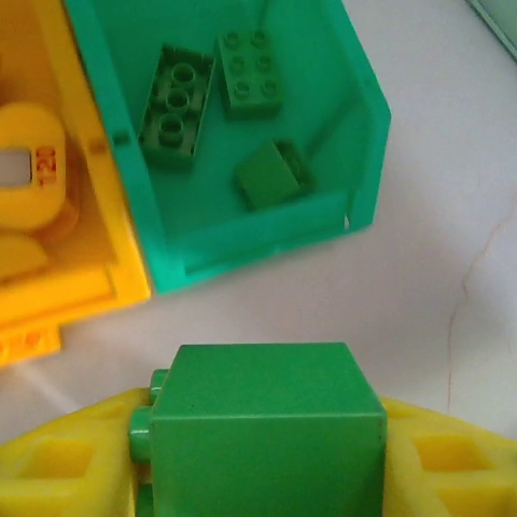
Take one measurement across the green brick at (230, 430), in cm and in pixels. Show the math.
True span ~ 4.3 cm
Edges: (130, 430), (386, 430)
Span in the image = 386 - 130 = 256 px
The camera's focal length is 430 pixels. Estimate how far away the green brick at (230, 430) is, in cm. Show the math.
Distance from the camera = focal length * true span / span in the image = 430 * 4.3 / 256 = 7.2 cm
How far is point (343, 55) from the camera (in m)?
0.193
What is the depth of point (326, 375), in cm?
8.0
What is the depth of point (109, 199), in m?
0.164
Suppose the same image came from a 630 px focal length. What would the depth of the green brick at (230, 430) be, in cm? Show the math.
Distance from the camera = focal length * true span / span in the image = 630 * 4.3 / 256 = 10.6 cm
